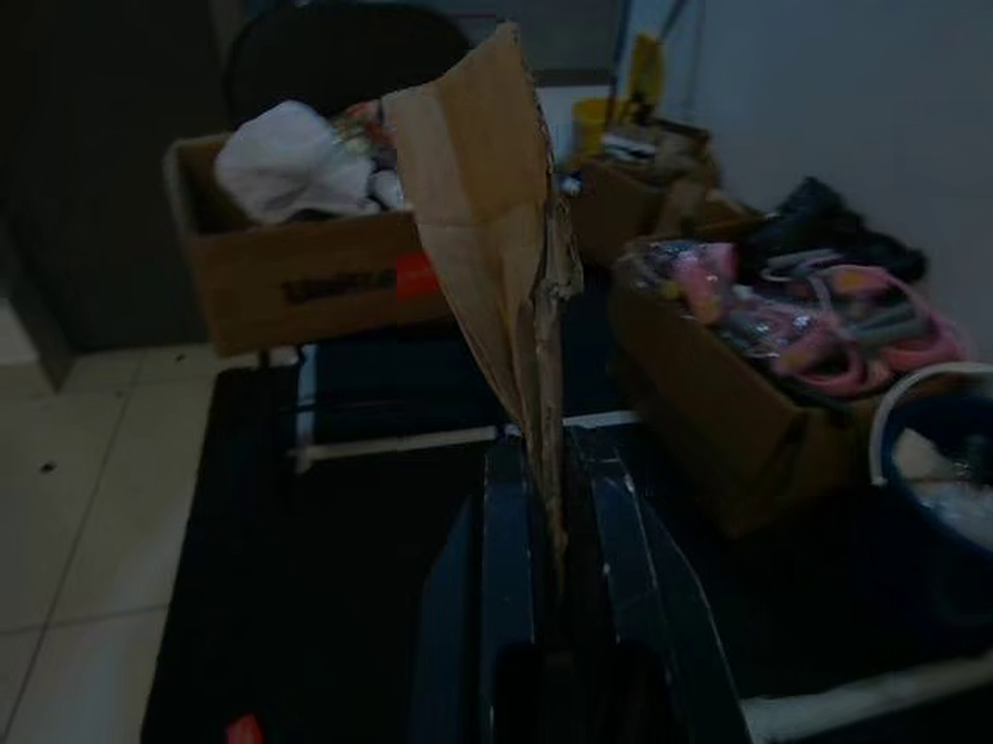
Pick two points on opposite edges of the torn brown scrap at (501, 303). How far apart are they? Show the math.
True span ≈ 2.2 cm
Endpoints: (455, 317), (580, 281)
Span in the image = √((580 − 455)² + (317 − 281)²) = 130 px
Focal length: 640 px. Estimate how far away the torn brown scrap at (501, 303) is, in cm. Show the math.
Depth = focal length × true span / span in the image = 640 × 2.2 / 130 = 10.8 cm
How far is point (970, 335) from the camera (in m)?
1.057
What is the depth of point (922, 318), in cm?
96.6
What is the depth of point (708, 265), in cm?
110.1
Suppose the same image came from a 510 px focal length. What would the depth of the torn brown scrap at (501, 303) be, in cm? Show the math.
Depth = focal length × true span / span in the image = 510 × 2.2 / 130 = 8.6 cm
